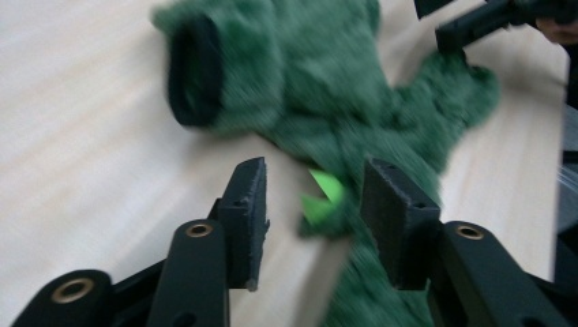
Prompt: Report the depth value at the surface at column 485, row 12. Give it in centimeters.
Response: 18.7

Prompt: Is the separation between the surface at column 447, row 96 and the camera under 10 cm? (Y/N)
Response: N

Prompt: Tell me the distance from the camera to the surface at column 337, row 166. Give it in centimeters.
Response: 16.8

